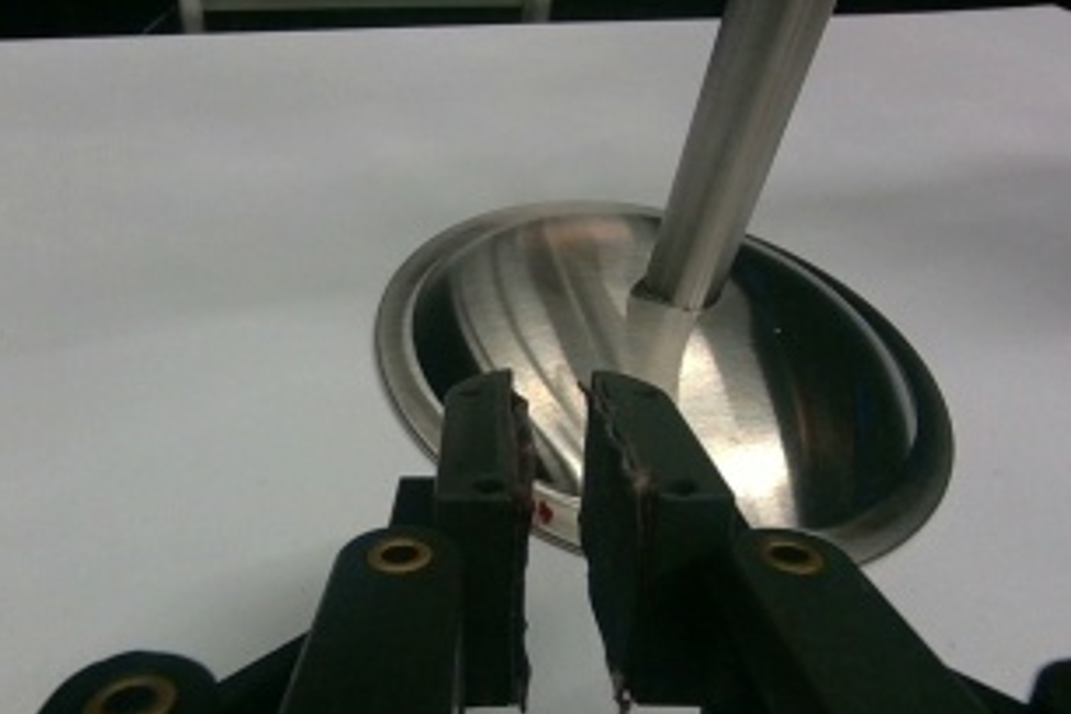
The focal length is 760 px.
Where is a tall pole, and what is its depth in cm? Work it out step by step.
Position in the image: (743, 134)
Edges: (692, 127), (770, 158)
Size in pixels = sqrt((770 - 692)^2 + (158 - 127)^2) = 84 px
Physical size: about 1.7 cm
Distance from the camera = focal length * physical size / size in pixels = 760 * 1.7 / 84 = 15.4 cm
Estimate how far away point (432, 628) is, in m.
0.060
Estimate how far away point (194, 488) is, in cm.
15.0
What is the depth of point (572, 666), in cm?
13.0
